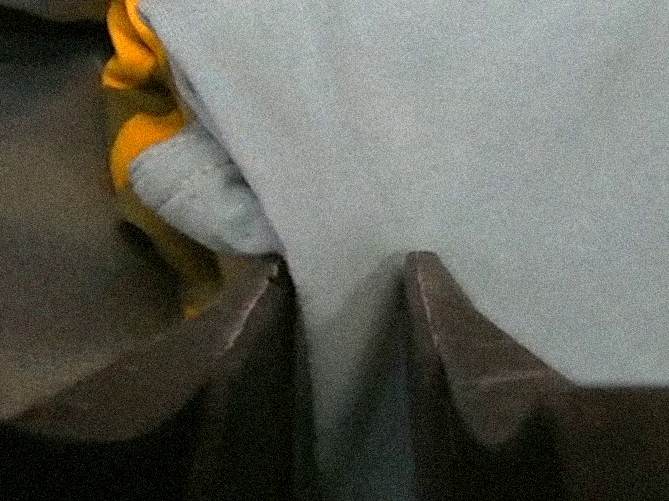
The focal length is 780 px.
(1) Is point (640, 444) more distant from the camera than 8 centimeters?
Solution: Nope
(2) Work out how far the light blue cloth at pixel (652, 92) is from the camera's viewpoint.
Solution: 17.3 centimeters
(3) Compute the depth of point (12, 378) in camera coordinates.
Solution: 14.0 centimeters
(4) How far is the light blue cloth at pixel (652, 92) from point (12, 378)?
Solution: 14.5 centimeters
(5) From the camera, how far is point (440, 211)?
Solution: 15.9 centimeters
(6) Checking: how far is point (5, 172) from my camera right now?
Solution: 16.4 centimeters
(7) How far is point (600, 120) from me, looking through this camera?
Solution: 17.0 centimeters
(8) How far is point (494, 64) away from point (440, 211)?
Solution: 3.6 centimeters
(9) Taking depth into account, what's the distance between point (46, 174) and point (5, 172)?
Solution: 1.3 centimeters
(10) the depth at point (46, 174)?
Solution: 17.6 centimeters
